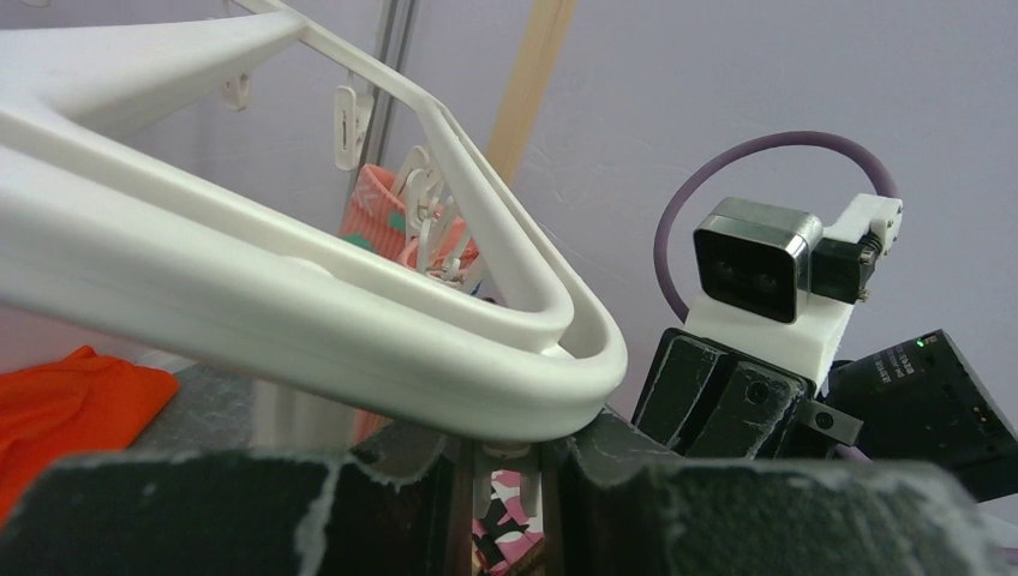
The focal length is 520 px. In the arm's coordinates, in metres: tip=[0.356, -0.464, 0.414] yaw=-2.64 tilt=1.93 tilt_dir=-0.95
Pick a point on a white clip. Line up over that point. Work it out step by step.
White clip: pixel (354, 105)
Spot straight below the gripper: (510, 354)
Error right in the image ≈ -0.106 m
Error up in the image ≈ 0.230 m
Image right, in the arm's axes = (cos(yaw), sin(yaw)) = (cos(-2.64), sin(-2.64)) = (-0.877, -0.481)
Image up, in the arm's axes = (-sin(yaw), cos(yaw)) = (0.481, -0.877)
Move = error right * image right + error up * image up = -0.106 * (-0.877, -0.481) + 0.230 * (0.481, -0.877) = (0.204, -0.151) m
New position = tip + move = (0.356, -0.464) + (0.204, -0.151) = (0.560, -0.615) m
Length of the move = sqrt(0.204^2 + (-0.151)^2) = 0.254 m
Lined up already (within 0.02 m)? 0.254 >= 0.02, so no
